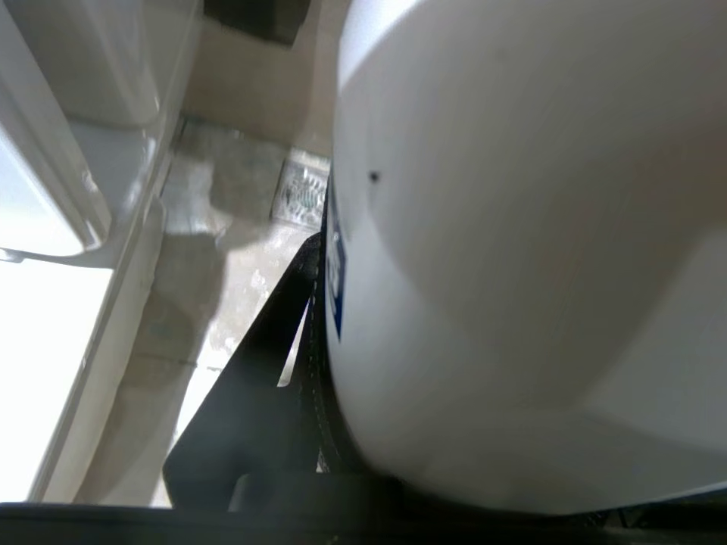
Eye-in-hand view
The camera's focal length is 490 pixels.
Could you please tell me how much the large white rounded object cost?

Sorry, the photo can't show its price.

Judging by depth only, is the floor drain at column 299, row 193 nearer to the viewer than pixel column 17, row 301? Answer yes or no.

No

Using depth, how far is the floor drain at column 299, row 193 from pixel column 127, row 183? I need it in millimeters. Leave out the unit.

478

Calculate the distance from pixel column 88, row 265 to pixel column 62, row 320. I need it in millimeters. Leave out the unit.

35

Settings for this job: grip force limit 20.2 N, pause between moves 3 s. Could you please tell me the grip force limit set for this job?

20.2 N

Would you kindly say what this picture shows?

It shows a close view of a large white rounded object next to black parts, with a tiled floor and a glossy white surface to the left.

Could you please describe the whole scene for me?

A large, smooth white rounded object fills the right side of the view, with black parts beside and below it. On the left there is a glossy white surface, partly in very bright light. Between them is a tiled floor with shadows and a square metal drain cover.

